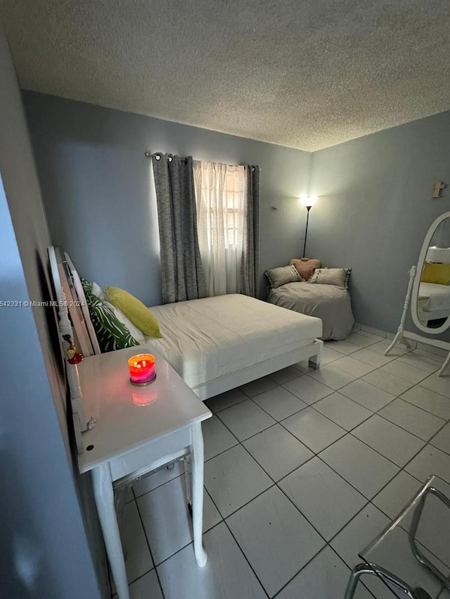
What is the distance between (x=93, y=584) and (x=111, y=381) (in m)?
0.59

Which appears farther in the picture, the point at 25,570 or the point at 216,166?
the point at 216,166

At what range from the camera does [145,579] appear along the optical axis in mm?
952

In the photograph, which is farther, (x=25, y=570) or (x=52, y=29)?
(x=52, y=29)

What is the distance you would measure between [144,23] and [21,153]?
1008 mm

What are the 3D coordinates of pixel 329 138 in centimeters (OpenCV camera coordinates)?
(131, -203, 309)

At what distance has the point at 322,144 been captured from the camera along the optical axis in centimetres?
334

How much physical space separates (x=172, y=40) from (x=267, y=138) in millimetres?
1895

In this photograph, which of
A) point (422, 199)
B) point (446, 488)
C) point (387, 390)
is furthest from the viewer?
point (422, 199)

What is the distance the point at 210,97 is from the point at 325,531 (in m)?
3.03

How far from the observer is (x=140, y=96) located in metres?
2.10

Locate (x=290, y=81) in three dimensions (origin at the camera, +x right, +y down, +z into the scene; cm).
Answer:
(50, -165, 188)

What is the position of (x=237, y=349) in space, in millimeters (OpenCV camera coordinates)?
(97, 375, 1799)

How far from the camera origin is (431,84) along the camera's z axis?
1.94m

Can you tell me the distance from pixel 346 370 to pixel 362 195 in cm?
224

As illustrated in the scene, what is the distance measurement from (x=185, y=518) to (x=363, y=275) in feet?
10.6

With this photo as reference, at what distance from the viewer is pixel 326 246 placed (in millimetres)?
3662

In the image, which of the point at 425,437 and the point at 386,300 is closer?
the point at 425,437

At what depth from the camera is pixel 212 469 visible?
141 centimetres

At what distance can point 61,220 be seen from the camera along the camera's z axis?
7.52ft

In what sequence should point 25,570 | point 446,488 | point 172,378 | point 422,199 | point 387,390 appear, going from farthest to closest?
point 422,199 → point 387,390 → point 446,488 → point 172,378 → point 25,570

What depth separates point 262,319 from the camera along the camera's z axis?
219 cm

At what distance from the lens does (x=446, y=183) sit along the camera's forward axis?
8.09 feet
